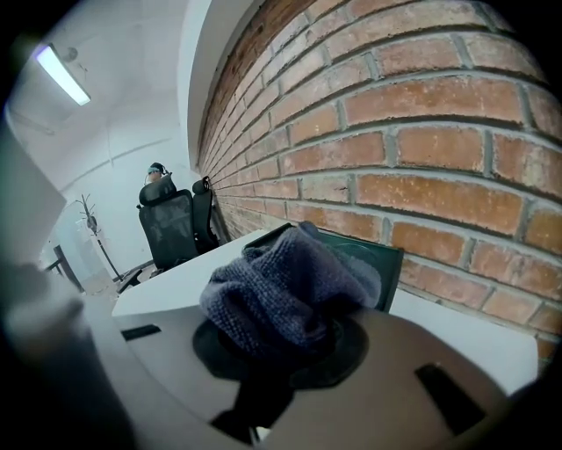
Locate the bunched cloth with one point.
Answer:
(281, 291)

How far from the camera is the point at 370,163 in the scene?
0.514 feet

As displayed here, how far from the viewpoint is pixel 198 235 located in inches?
47.29

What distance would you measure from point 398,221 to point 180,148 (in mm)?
3212

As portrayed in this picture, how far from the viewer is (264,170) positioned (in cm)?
37.9

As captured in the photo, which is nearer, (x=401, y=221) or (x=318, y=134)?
(x=401, y=221)

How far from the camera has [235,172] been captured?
0.585m

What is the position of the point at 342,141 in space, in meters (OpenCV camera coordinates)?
(0.091, -0.127, 0.176)

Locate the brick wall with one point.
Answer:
(421, 177)

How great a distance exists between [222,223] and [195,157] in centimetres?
104.4

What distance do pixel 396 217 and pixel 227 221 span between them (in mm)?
1269

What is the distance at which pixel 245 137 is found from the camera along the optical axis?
40.0 centimetres

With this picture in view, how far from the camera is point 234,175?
0.604 meters

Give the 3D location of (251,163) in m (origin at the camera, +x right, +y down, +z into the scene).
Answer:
(-0.108, -0.212, 0.428)

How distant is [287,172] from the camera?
0.304m

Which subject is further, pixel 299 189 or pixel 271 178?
pixel 271 178

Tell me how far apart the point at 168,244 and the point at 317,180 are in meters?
1.050

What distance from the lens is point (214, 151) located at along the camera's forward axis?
31.13 inches

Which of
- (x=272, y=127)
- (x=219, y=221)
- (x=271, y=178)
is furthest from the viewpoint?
(x=219, y=221)
